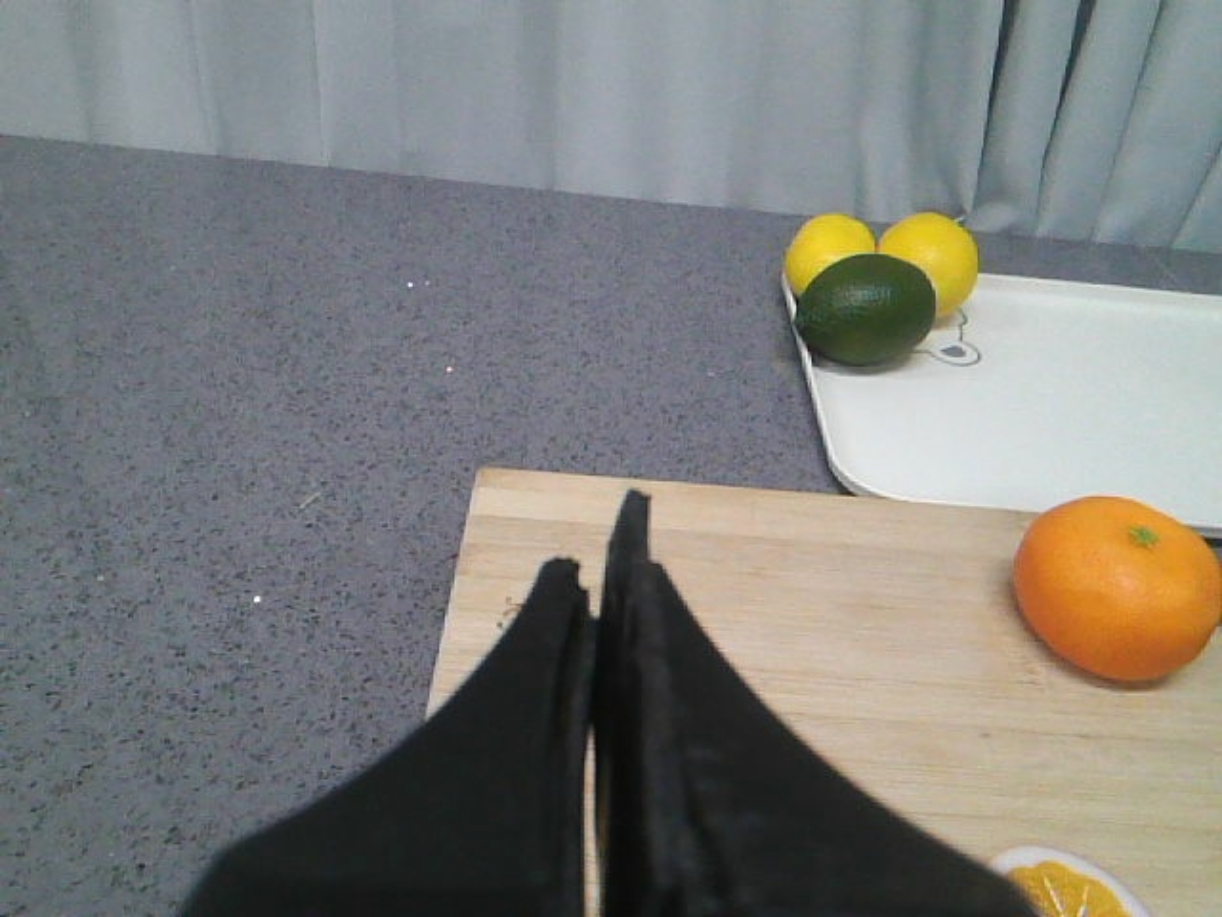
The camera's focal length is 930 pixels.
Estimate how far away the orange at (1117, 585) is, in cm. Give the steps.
Physical size ≈ 6.9 cm
Edge pixels: (1079, 664), (1155, 510)
Size in pixels = √((1155 − 1079)² + (664 − 510)²) = 172 px
Distance from the camera = focal length × physical size / size in pixels = 930 × 6.9 / 172 = 37.3 cm
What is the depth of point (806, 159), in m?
0.750
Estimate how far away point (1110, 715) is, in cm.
36.5
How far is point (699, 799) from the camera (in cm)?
6.8
